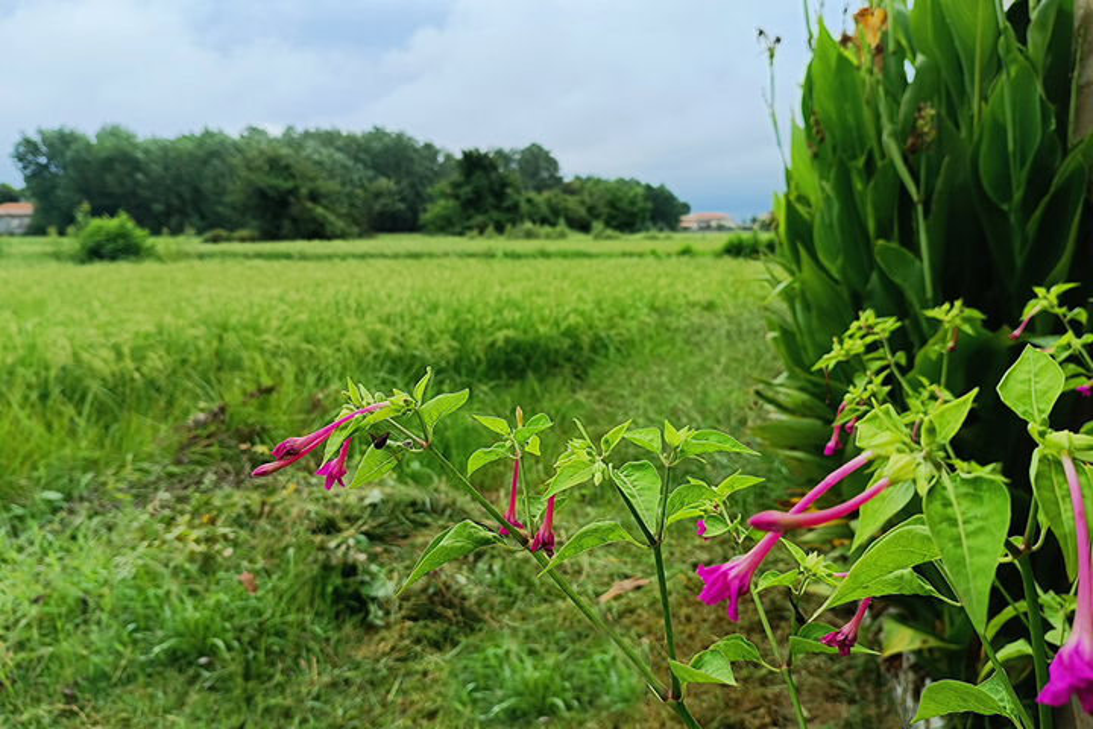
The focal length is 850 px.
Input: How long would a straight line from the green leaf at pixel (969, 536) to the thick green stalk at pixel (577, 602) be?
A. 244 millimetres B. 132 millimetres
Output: B. 132 millimetres
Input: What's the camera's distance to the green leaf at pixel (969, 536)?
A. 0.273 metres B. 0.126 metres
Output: A. 0.273 metres
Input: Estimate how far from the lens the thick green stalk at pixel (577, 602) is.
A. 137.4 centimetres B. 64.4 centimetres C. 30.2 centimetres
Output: C. 30.2 centimetres
